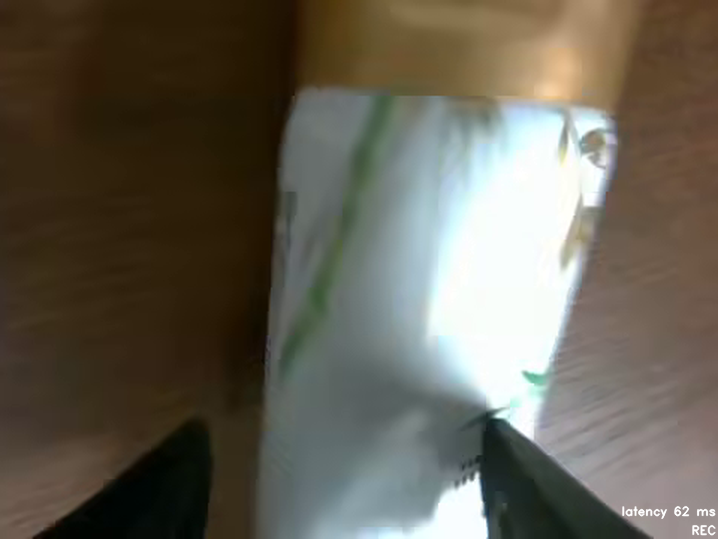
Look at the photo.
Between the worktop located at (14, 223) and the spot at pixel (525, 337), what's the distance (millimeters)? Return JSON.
{"estimate_mm": 92}
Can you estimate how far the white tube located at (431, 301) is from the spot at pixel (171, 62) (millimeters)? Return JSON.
{"estimate_mm": 61}
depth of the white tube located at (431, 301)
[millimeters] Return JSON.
{"estimate_mm": 81}
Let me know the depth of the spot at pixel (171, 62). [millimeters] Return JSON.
{"estimate_mm": 82}
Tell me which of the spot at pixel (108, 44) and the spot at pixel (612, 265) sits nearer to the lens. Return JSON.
{"estimate": "spot at pixel (108, 44)"}
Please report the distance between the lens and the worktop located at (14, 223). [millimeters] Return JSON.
{"estimate_mm": 79}
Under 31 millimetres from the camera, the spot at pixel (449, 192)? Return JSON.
{"estimate": false}
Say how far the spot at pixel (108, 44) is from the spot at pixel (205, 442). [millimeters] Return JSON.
{"estimate_mm": 73}
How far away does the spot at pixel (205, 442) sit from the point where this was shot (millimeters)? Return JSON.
{"estimate_mm": 92}
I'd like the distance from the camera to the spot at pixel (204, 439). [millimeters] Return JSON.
{"estimate_mm": 91}
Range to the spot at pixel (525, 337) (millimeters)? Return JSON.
{"estimate_mm": 90}
